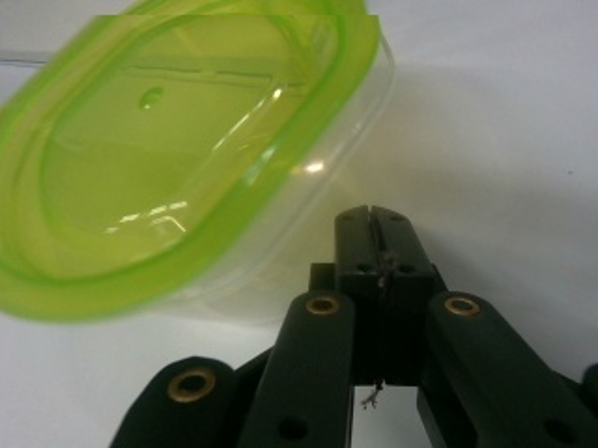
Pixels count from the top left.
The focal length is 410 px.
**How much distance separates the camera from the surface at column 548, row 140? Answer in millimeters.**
~118 millimeters.

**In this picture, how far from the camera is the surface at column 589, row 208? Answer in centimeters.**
~10.5 centimeters.

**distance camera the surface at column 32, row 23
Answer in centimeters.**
~30.3 centimeters.

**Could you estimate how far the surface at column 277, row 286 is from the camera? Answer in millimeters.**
~120 millimeters.

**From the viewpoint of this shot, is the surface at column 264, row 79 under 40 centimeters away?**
Yes.

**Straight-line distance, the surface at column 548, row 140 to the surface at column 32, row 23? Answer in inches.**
~13.6 inches.

